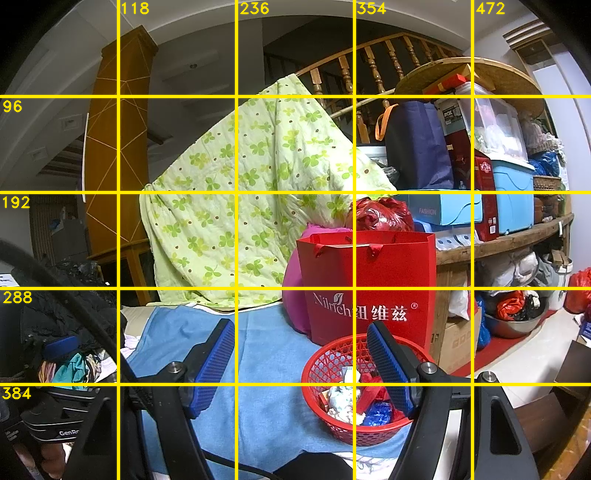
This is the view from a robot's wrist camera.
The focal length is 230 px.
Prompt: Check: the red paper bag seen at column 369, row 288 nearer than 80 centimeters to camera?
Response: Yes

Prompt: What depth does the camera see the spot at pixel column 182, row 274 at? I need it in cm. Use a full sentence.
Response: In this image, the depth of the spot at pixel column 182, row 274 is roughly 114.6 centimeters.

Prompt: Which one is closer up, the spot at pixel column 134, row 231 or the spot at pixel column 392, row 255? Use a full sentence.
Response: In the comparison between the spot at pixel column 134, row 231 and the spot at pixel column 392, row 255, the closer to the camera is the spot at pixel column 392, row 255.

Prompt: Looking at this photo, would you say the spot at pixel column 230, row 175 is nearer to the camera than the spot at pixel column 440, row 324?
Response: No

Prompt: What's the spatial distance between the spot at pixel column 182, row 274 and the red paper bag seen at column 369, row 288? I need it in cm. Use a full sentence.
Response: A straight line from the spot at pixel column 182, row 274 to the red paper bag seen at column 369, row 288 would be 105.7 centimeters long.

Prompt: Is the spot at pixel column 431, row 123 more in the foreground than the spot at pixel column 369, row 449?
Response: No

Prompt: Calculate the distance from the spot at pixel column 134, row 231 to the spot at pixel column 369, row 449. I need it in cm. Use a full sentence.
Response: The direct distance between the spot at pixel column 134, row 231 and the spot at pixel column 369, row 449 works out to 151.3 centimeters.

